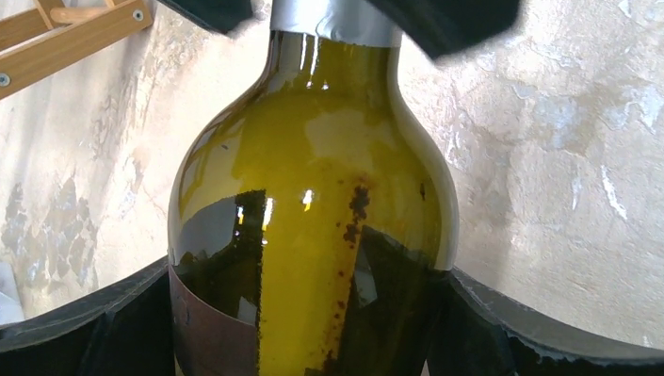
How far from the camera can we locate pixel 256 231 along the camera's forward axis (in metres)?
0.077

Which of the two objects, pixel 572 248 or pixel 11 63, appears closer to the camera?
pixel 572 248

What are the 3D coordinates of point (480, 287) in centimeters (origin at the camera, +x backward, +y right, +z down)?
(-10.4, 3.8, 2.6)

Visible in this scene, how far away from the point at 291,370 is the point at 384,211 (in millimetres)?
37

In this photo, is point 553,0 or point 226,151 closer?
point 226,151

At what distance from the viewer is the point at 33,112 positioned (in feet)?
1.243

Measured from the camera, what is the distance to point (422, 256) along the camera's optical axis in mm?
87

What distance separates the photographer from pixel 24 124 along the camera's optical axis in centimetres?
38.3

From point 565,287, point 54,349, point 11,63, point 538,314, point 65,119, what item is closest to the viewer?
point 54,349

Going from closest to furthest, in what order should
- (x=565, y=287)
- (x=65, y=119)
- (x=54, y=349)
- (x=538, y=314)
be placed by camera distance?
(x=54, y=349)
(x=538, y=314)
(x=565, y=287)
(x=65, y=119)

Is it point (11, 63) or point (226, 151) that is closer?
point (226, 151)

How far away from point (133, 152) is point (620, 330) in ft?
1.025

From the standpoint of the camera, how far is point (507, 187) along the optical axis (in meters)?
0.183

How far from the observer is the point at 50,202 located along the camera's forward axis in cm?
34.8

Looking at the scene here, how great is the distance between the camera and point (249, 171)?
7.8cm

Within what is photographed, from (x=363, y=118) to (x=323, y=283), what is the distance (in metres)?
0.033

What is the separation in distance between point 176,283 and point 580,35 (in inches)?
7.44

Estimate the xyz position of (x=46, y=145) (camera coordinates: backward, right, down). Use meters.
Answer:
(-0.362, -0.258, -0.038)

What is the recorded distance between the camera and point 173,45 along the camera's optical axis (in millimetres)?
297

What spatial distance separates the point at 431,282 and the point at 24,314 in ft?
1.297

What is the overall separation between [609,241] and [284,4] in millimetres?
159

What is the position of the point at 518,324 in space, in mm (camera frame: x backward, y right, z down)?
(-80, 37, 27)

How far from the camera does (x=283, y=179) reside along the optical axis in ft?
0.249
